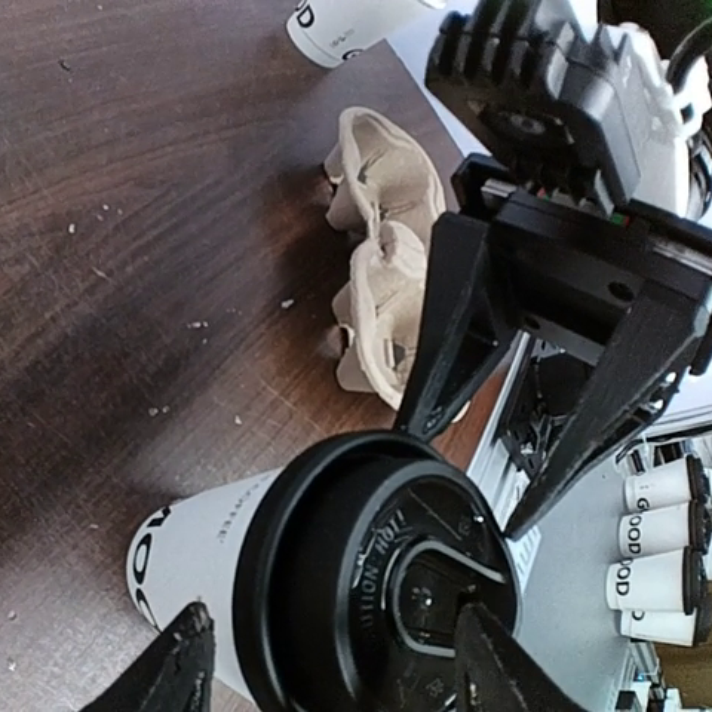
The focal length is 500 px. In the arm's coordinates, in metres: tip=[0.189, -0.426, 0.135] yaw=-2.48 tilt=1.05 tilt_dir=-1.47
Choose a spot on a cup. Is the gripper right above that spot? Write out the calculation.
Cup: pixel (333, 30)
Spot straight below the gripper: (336, 629)
Offset right in the image ≈ 0.064 m
Offset up in the image ≈ 0.390 m
Image right, in the arm's axes = (cos(yaw), sin(yaw)) = (cos(-2.48), sin(-2.48)) = (-0.789, -0.614)
Image up, in the arm's axes = (-sin(yaw), cos(yaw)) = (0.614, -0.789)
Move = offset right · image right + offset up · image up = 0.064 · (-0.789, -0.614) + 0.390 · (0.614, -0.789) = (0.189, -0.347) m
Target = tip + move = (0.189, -0.426) + (0.189, -0.347) = (0.378, -0.773) m
Distance to move = √(0.189² + (-0.347)²) = 0.395 m
Lined up (within 0.02 m)? 0.395 ≥ 0.02, so no
